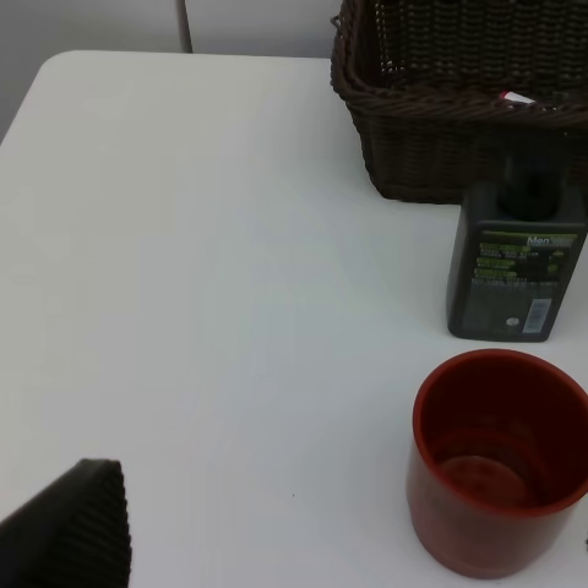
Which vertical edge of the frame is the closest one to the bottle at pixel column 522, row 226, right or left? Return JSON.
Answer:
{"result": "right"}
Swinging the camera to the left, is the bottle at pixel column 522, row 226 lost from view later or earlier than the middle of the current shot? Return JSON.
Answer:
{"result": "earlier"}
